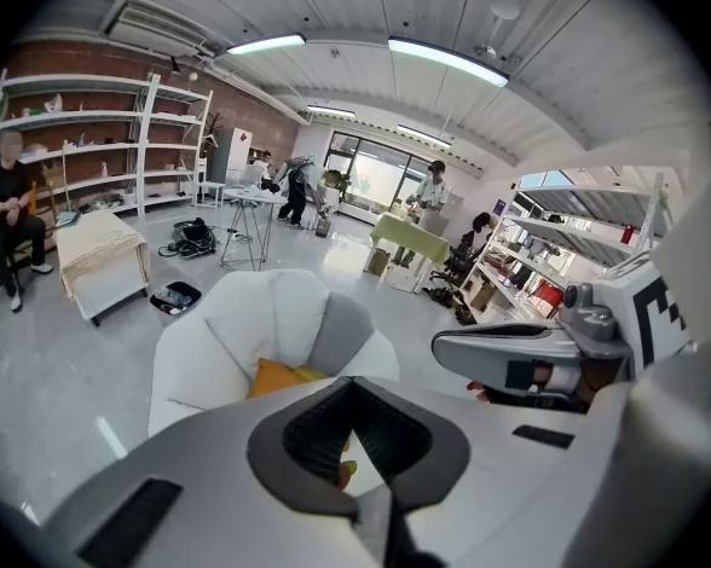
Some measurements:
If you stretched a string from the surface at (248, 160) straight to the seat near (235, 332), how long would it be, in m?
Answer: 4.93 m.
